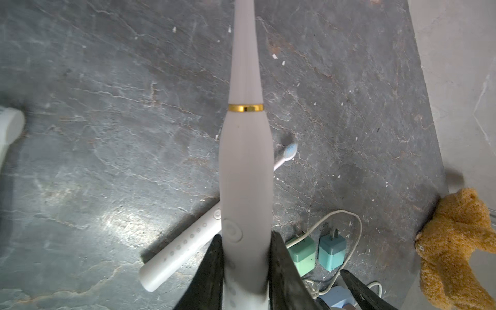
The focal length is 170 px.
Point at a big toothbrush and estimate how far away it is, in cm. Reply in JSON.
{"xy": [241, 229], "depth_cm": 7.3}
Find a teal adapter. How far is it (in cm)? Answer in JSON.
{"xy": [333, 242], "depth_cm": 29.0}
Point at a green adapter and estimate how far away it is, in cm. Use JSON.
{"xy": [302, 251], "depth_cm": 25.0}
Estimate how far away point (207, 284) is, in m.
0.069
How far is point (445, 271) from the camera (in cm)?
43.2
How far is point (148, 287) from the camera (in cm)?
16.2
